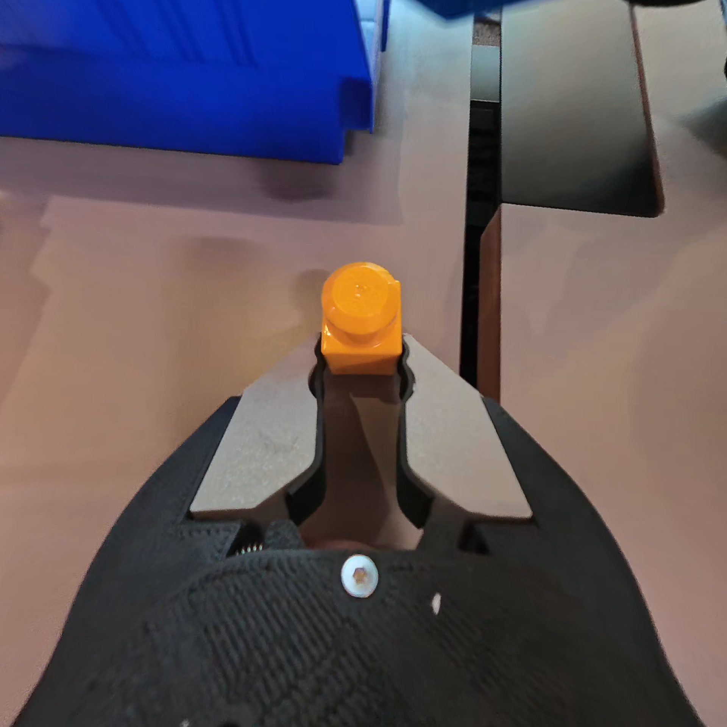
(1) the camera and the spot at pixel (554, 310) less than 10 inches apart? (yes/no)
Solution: yes
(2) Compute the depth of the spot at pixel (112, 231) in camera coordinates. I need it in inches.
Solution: 6.8 inches
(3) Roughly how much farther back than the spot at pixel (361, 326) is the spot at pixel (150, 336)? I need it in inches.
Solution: 2.1 inches
